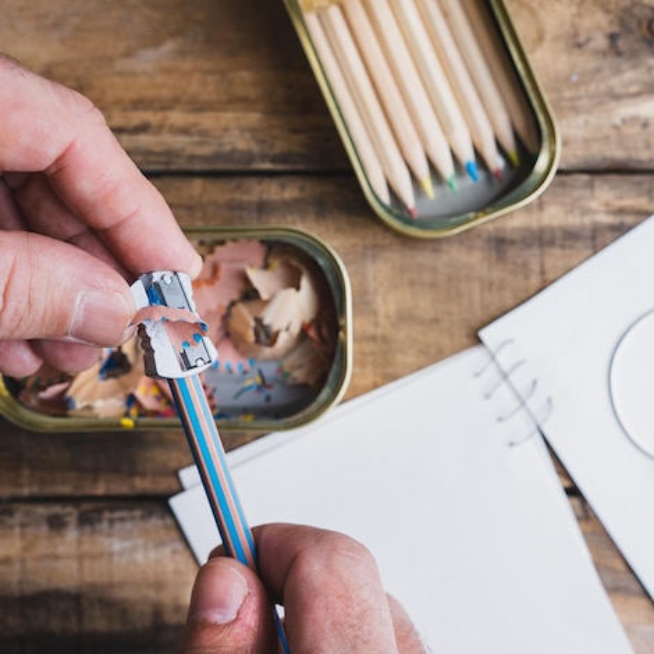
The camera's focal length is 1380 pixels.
(1) Grasp planning: width of the blue pencil seen at <192, 405>, in inches? Tell me briefly.
Solution: Something like 0.3 inches.
(2) What distance is there between the colored pencil seen at <348, 109> and the blue pencil seen at <192, 405>, in inches? Tell me briefly.
Solution: Somewhere around 4.4 inches.
